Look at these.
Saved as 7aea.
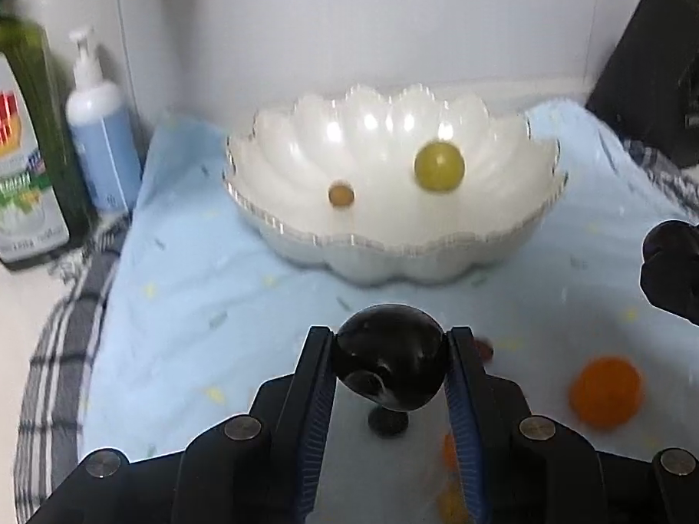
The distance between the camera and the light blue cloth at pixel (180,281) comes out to 0.344 m.
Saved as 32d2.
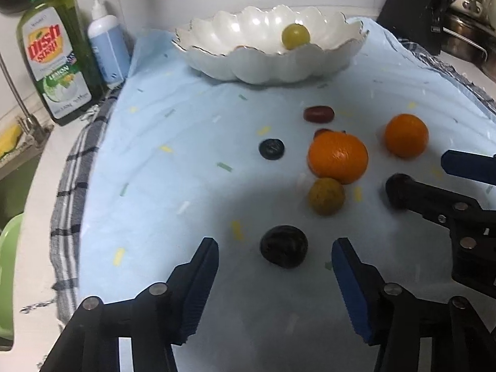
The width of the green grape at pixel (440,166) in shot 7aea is 0.048 m.
